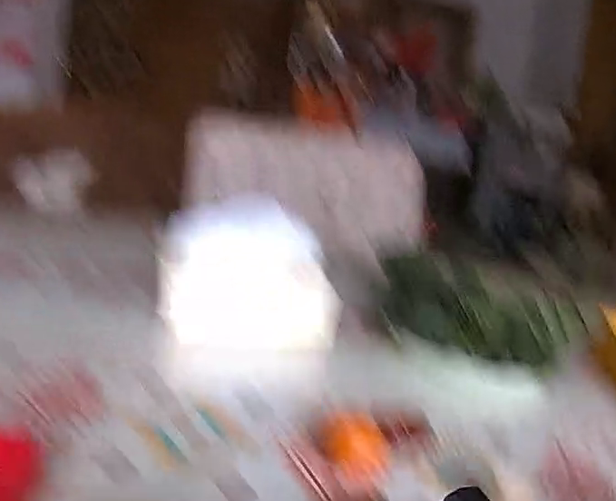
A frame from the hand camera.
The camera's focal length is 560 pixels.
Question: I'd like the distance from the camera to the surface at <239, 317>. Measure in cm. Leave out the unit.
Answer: 45.2

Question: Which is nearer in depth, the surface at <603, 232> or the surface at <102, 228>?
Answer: surface at <102, 228>

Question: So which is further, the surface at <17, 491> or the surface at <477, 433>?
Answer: surface at <477, 433>

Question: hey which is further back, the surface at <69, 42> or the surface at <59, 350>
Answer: surface at <69, 42>

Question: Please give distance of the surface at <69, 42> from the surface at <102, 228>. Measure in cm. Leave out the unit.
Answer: 288.1

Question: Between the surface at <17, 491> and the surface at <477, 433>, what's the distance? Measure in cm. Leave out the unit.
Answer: 31.7

